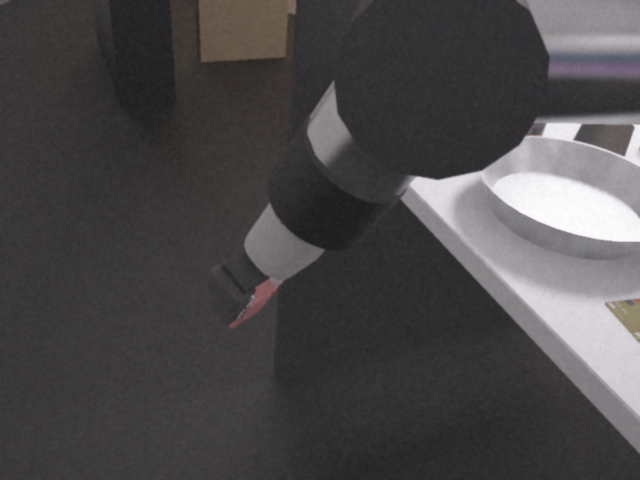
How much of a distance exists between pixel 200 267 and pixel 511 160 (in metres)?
1.219

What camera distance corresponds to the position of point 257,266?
36.3 cm

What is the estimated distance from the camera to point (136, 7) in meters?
2.439

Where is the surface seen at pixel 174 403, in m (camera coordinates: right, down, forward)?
(-0.351, 0.395, 1.406)

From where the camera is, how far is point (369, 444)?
1.363 metres

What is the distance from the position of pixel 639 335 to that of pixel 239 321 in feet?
1.295

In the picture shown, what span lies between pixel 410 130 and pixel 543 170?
0.626 metres

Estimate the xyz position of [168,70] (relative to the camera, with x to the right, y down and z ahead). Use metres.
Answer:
(-0.688, -0.770, 2.647)

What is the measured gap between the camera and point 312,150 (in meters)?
0.299

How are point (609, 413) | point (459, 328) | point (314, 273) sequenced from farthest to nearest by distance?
point (459, 328) → point (314, 273) → point (609, 413)

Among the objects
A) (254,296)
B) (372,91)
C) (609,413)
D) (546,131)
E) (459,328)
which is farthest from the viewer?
(459,328)

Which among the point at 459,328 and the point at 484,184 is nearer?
the point at 484,184

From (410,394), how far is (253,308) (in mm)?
1158

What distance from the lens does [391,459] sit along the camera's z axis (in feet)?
4.385

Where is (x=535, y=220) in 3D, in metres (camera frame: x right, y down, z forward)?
(0.235, -0.021, 0.634)

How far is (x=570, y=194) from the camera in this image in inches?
30.13

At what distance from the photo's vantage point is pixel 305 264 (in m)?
0.374

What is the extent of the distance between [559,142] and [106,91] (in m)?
2.468

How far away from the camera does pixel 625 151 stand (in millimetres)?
876

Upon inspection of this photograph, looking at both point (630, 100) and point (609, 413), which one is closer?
point (630, 100)

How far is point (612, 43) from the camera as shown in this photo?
0.232 m

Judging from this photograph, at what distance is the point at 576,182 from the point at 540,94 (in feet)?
2.048

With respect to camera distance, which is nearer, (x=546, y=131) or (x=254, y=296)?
(x=254, y=296)
